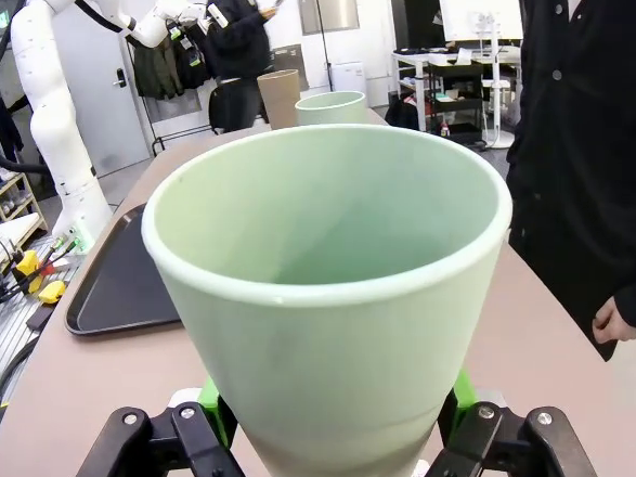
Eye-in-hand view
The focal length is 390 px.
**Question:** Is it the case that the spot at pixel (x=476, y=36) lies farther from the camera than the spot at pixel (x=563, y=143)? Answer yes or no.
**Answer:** yes

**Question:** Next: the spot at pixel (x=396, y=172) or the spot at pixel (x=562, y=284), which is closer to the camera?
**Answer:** the spot at pixel (x=396, y=172)

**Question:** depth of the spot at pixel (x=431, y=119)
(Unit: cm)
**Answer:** 294.9cm

